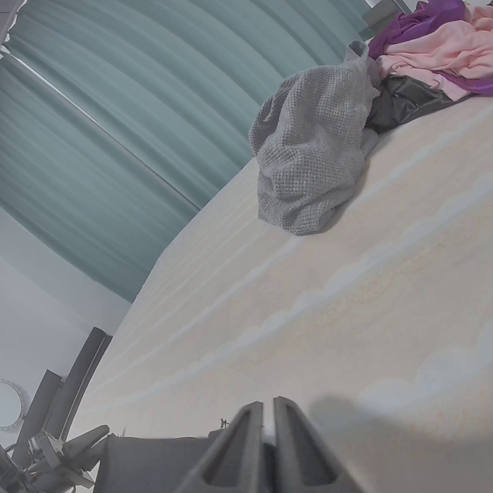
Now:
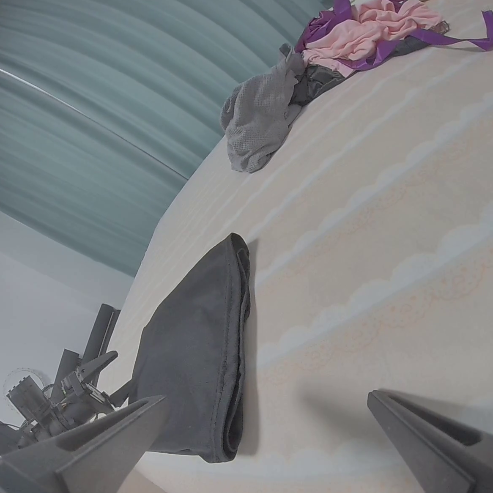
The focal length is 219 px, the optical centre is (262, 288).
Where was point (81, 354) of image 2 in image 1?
[63, 378]
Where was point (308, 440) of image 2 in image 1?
out of view
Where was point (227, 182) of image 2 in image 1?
[249, 234]
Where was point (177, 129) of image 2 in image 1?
[194, 154]
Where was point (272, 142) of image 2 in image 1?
[345, 185]
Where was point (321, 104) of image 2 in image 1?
[430, 135]
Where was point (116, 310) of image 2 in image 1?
[108, 337]
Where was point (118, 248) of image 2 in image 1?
[118, 272]
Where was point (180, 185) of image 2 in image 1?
[190, 215]
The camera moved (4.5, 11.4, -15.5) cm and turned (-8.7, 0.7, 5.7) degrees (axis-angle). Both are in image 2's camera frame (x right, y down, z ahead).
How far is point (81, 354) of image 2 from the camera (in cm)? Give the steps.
In image 1: (63, 378)
Lens distortion: too large to triangulate
Depth: about 186.4 cm
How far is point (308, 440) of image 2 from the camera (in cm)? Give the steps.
In image 1: out of view, so can't triangulate
Depth: about 10.7 cm
